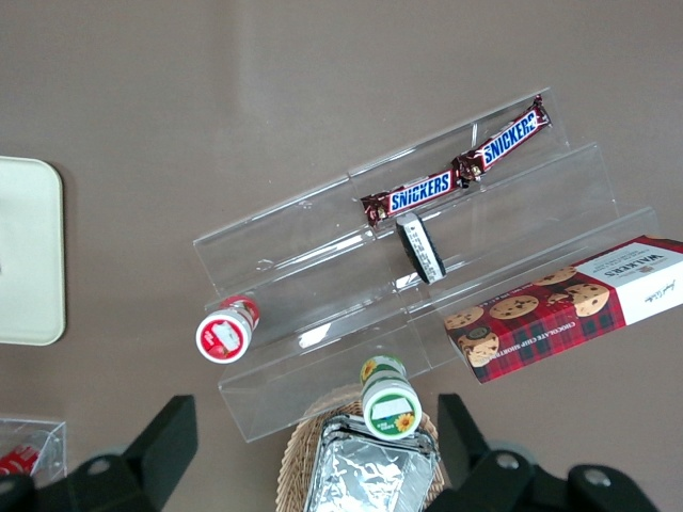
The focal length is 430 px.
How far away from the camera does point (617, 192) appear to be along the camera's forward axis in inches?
22.92

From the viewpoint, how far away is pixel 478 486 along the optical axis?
0.301 feet

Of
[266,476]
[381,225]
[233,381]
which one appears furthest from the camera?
[266,476]

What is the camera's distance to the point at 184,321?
1.934 ft

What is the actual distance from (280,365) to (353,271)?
6.33 inches

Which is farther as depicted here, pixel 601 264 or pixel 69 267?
pixel 69 267

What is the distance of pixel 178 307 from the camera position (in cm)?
58.7

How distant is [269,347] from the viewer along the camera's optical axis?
1.920 ft

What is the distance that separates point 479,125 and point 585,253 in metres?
0.220

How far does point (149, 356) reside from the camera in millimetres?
598

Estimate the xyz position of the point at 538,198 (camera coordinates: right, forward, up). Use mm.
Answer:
(257, 574, 73)

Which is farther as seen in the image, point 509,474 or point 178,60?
point 178,60

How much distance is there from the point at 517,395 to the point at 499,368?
0.939ft

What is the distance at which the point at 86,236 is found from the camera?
57.2 cm

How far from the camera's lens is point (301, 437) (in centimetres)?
56.8

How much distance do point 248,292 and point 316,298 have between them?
94mm

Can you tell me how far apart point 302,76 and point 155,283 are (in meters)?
0.341

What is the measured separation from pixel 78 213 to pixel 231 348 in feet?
1.067

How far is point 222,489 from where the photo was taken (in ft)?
2.074

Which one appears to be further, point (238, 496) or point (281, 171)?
point (238, 496)

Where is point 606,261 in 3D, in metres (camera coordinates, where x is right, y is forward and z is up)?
(0.252, 0.415, -0.009)

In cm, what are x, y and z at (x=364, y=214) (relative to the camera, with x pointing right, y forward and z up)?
(2.2, 56.0, 5.0)

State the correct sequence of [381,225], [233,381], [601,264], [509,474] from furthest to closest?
1. [381,225]
2. [233,381]
3. [601,264]
4. [509,474]
